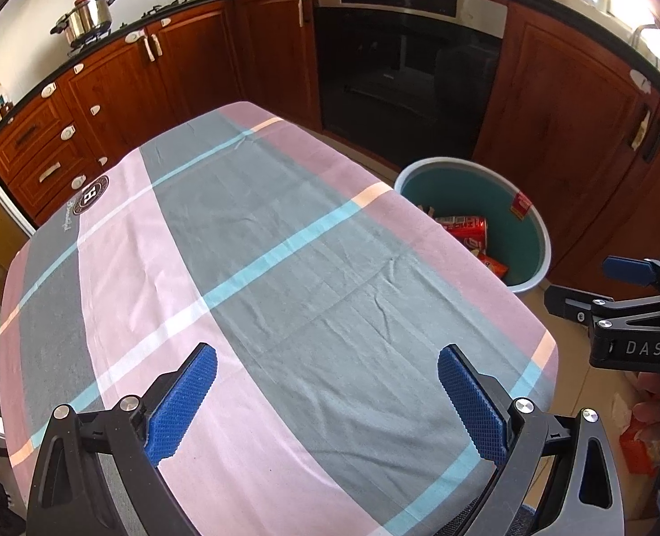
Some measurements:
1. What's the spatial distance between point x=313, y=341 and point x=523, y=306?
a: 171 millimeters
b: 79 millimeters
a
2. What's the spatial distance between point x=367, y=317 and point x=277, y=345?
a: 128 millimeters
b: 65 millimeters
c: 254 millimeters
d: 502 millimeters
b
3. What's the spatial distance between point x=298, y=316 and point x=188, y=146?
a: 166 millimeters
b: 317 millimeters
b
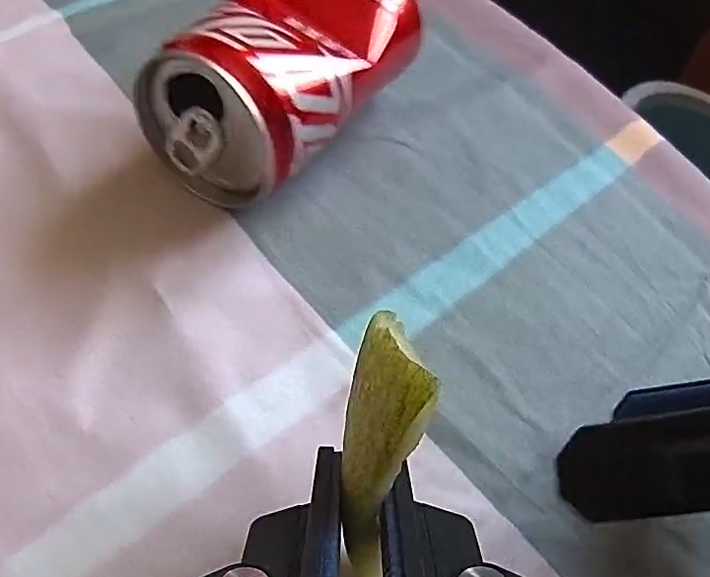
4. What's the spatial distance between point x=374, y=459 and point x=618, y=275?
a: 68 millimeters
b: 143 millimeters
b
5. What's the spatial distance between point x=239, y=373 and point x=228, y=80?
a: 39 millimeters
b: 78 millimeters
b
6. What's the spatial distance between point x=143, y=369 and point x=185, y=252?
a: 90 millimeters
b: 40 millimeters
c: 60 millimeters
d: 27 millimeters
b
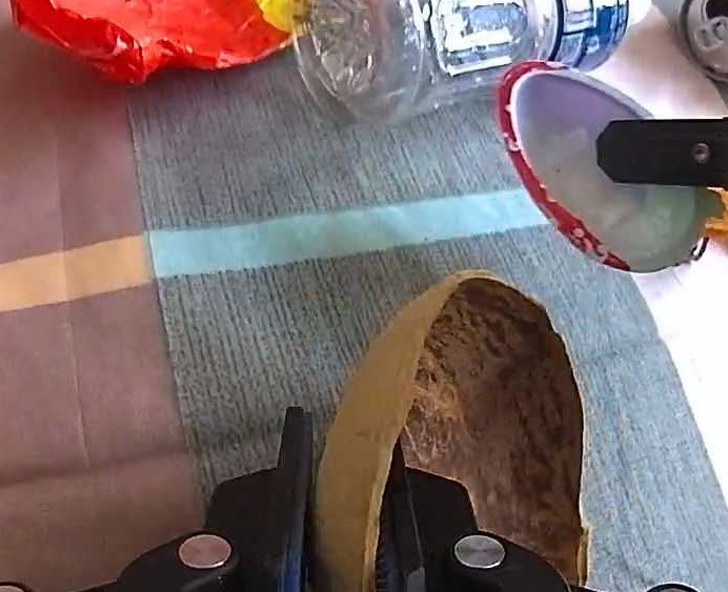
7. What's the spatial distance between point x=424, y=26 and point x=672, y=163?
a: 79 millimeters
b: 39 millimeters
a
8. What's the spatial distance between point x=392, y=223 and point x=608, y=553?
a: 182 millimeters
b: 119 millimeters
b
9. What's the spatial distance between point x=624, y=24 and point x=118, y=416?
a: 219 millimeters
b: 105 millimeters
a
